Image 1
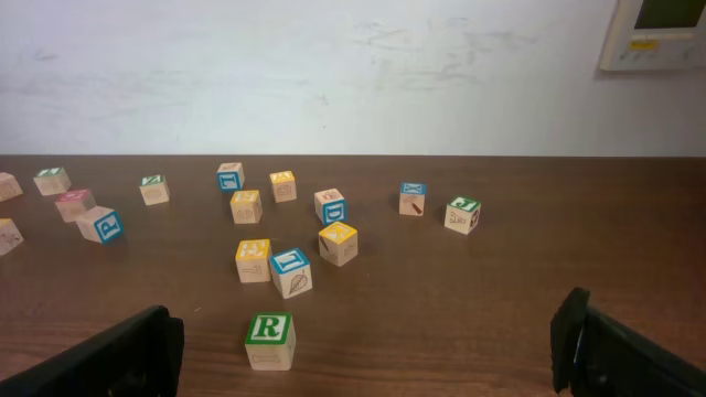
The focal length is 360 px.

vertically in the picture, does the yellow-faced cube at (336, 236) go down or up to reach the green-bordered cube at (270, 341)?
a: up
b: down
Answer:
b
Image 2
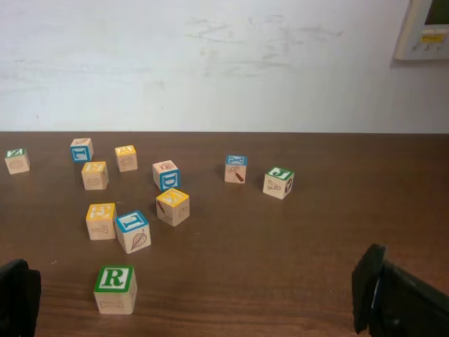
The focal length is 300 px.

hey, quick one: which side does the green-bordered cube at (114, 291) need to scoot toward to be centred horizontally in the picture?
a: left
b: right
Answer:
b
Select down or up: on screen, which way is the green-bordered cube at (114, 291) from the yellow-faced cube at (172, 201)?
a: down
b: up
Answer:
a
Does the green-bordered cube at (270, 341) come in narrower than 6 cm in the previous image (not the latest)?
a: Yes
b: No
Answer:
a
